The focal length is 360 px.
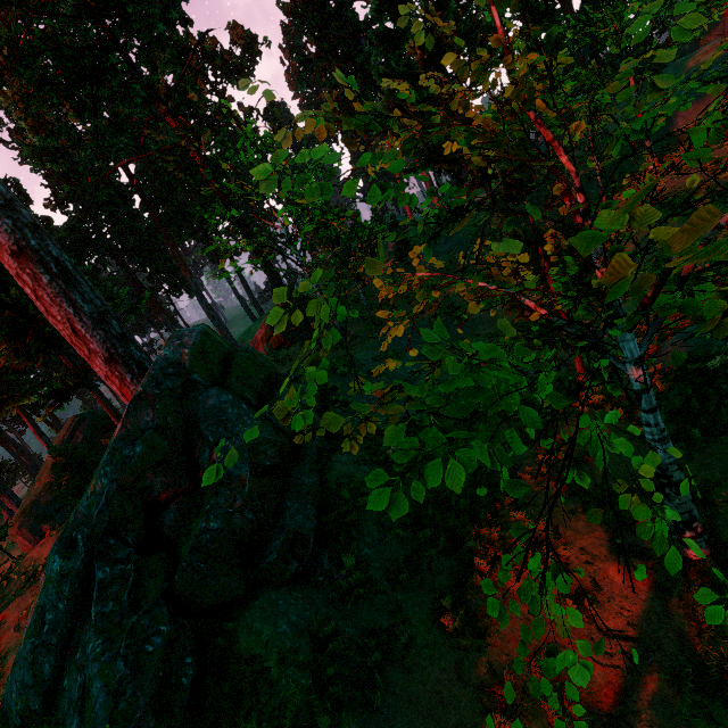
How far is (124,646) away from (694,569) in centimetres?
811

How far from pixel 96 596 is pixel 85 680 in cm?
121

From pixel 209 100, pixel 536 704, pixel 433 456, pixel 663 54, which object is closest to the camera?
pixel 663 54

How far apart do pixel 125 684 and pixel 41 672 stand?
277 centimetres

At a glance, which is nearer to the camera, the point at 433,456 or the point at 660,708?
the point at 660,708

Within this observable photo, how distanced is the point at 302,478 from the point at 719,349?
9230 mm

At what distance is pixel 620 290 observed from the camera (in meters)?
2.13

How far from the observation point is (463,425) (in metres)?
10.0

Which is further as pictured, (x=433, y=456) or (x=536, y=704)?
(x=433, y=456)

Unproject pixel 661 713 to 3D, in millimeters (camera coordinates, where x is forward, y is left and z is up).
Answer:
(4039, -3301, -3881)

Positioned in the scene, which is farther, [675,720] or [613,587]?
[613,587]

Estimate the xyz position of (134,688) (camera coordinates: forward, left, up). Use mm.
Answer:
(5102, 3212, -4552)

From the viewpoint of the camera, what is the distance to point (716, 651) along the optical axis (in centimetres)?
416

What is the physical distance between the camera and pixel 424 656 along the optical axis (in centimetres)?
562

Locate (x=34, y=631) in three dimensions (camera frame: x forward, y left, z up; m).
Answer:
(6.64, 6.00, -4.88)

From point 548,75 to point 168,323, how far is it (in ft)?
199

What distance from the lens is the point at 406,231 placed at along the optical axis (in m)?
2.31

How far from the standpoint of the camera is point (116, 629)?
223 inches

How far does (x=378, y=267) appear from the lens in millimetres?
1798

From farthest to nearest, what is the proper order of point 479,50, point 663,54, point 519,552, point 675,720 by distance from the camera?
point 675,720 > point 479,50 > point 519,552 > point 663,54

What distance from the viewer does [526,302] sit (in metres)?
4.21

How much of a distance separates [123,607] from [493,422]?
704 cm

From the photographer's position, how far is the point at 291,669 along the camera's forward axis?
531 centimetres
